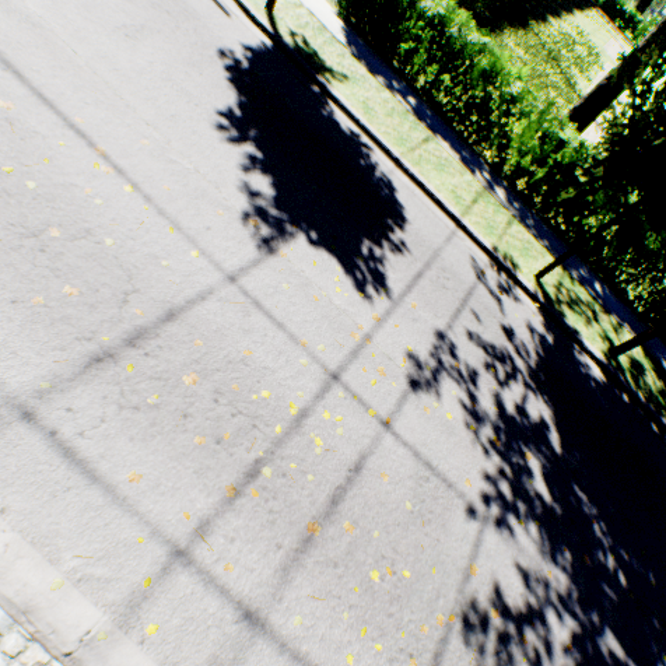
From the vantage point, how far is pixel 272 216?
21.9 ft

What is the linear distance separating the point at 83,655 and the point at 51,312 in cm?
294

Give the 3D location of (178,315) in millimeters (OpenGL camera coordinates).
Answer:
(-1722, 181, -5004)

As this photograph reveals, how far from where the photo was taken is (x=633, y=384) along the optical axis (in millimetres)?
9624

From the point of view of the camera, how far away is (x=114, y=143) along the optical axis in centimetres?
585

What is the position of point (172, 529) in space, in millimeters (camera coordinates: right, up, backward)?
(-1409, -1737, -3835)

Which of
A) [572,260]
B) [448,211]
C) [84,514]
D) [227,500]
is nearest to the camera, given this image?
[84,514]

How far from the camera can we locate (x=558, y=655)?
517 centimetres

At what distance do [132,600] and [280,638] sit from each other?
4.35 feet

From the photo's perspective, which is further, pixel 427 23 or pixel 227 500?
pixel 427 23

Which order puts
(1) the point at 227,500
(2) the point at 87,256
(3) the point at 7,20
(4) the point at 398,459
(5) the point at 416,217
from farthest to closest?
(5) the point at 416,217, (3) the point at 7,20, (4) the point at 398,459, (2) the point at 87,256, (1) the point at 227,500

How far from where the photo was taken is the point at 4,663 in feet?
9.50

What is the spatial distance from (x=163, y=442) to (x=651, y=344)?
11929 mm

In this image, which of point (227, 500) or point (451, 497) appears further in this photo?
point (451, 497)

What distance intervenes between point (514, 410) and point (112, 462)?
5.91m

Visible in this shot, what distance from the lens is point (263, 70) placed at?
8.70 meters

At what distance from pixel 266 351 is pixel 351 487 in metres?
1.86

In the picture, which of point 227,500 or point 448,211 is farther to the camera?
point 448,211

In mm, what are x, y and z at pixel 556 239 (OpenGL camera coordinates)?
(5659, 2322, -11535)

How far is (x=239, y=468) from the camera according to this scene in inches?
174

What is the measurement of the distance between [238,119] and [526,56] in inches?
751

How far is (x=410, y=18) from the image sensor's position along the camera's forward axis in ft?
35.6

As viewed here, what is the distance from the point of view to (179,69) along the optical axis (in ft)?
24.2
